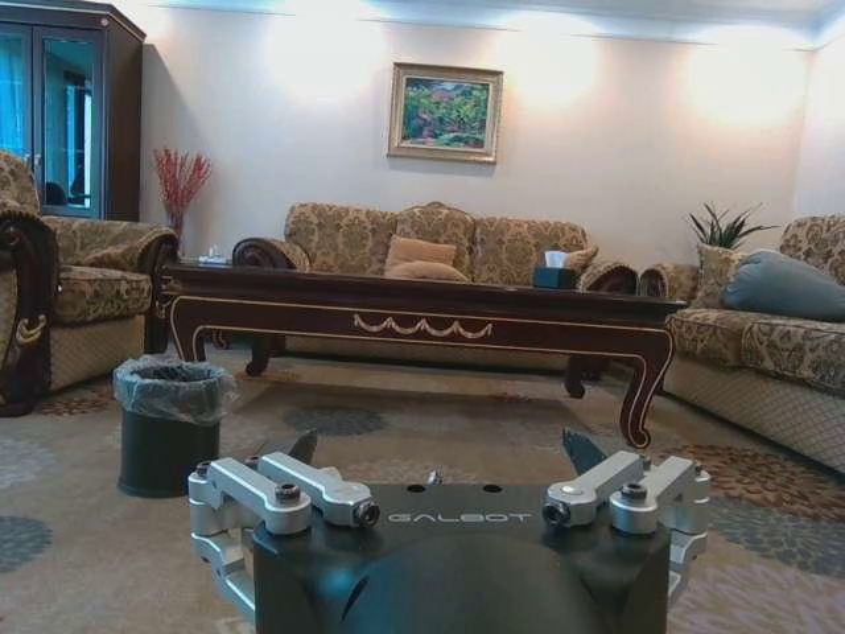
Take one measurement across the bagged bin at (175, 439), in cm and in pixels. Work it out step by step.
Physical span ≈ 34.5 cm
Edges: (175, 359), (175, 495)
Apparent span = 495 - 359 = 136 px
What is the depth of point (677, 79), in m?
3.700
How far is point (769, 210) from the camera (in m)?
3.768
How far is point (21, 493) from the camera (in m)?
1.122
